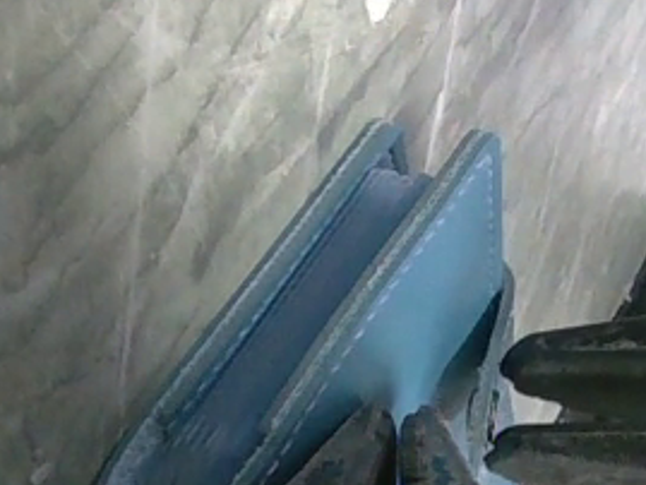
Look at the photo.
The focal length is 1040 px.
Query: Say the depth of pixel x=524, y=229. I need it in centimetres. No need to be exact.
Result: Maybe 24 centimetres.
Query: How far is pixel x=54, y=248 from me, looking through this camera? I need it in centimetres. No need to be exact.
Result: About 10 centimetres.
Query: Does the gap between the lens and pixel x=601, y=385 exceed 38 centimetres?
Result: no
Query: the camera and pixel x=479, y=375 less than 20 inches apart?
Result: yes
